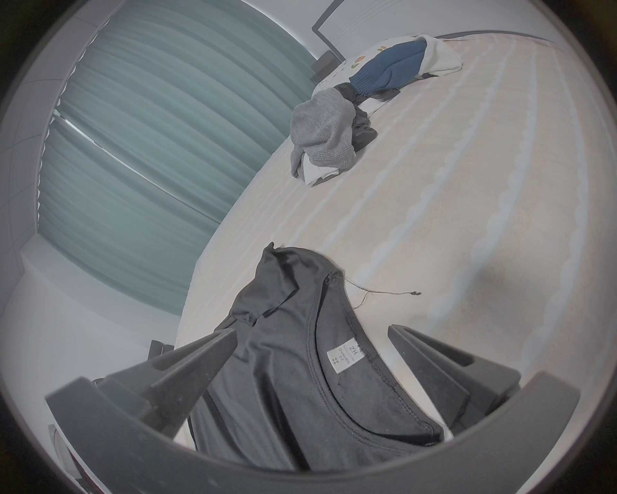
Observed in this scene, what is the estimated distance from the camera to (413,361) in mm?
64

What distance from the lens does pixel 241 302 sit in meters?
0.267

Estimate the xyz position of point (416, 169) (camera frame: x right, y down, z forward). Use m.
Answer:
(0.135, -0.096, 0.173)

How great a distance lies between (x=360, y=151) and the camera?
10.99 inches

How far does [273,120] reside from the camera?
113.8cm

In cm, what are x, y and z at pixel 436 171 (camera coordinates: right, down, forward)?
(14.7, -8.6, 15.0)

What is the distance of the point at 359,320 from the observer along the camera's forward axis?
0.480 ft

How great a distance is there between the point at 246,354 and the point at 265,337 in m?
0.059

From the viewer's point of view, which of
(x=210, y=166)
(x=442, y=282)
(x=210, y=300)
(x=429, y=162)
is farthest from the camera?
(x=210, y=166)

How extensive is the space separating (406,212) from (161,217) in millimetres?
1827

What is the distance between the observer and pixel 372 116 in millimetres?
317

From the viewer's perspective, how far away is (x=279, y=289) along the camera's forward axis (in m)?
0.231

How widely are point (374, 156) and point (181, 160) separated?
4.959ft

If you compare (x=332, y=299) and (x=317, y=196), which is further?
(x=317, y=196)

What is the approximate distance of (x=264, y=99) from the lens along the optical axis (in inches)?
40.29

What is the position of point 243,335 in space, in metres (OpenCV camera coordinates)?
(-0.115, 0.157, 0.264)

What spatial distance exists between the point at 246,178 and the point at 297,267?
1352mm

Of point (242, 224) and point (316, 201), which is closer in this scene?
point (316, 201)

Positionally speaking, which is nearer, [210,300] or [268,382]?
[268,382]

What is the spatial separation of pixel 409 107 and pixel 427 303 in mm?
360

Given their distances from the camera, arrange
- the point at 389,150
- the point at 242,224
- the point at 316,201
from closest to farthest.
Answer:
1. the point at 389,150
2. the point at 316,201
3. the point at 242,224

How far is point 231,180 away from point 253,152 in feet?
0.991

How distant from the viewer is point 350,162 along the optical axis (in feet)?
0.864
